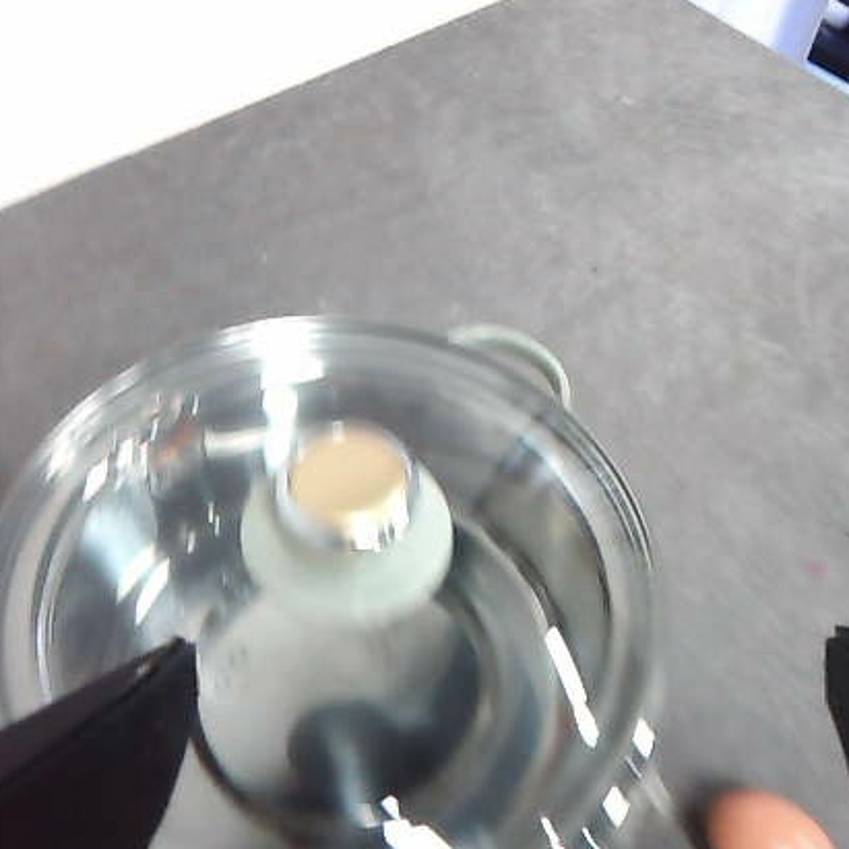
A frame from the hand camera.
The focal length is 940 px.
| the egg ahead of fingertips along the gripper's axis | 0.214 m. |
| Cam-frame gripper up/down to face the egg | Down. |
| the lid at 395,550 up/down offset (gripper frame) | Down 0.061 m. |
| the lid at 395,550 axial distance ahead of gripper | 0.168 m. |
